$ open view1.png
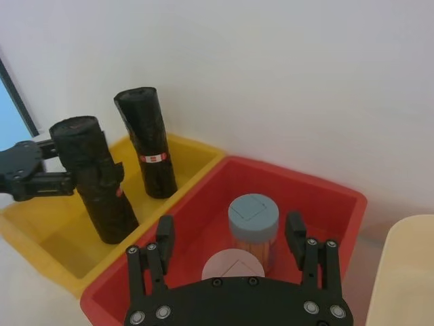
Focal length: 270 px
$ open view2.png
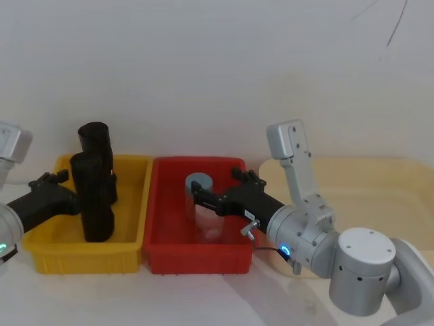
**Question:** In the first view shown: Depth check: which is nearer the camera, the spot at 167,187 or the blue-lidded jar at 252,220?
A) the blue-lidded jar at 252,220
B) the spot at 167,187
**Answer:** A)

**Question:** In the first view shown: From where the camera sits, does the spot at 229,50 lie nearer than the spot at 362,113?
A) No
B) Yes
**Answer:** A)

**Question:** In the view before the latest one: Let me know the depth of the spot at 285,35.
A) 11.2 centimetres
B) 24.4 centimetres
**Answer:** B)

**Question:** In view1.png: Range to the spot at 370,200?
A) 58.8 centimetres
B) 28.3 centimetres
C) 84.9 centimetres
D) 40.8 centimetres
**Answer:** B)

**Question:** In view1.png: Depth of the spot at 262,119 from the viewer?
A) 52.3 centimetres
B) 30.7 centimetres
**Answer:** B)

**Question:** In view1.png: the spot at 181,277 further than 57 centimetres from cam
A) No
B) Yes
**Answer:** A)

